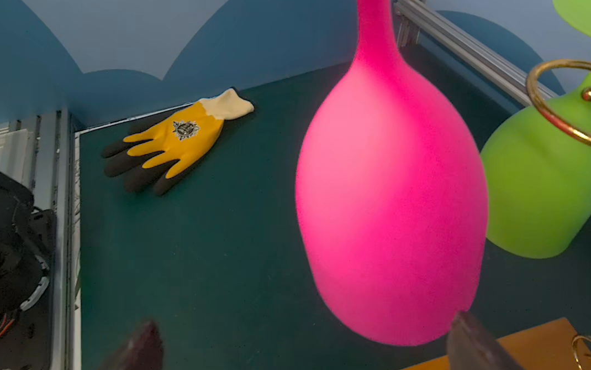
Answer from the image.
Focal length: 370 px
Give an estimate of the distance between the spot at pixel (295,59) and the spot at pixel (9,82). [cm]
About 52.5 cm.

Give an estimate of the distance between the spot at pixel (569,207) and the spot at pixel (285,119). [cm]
About 47.0 cm.

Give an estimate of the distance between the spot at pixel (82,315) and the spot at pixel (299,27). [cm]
About 59.2 cm.

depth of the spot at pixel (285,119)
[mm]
About 662 mm.

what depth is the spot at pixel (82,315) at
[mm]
About 448 mm.

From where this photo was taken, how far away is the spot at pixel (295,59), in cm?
About 79.5 cm.

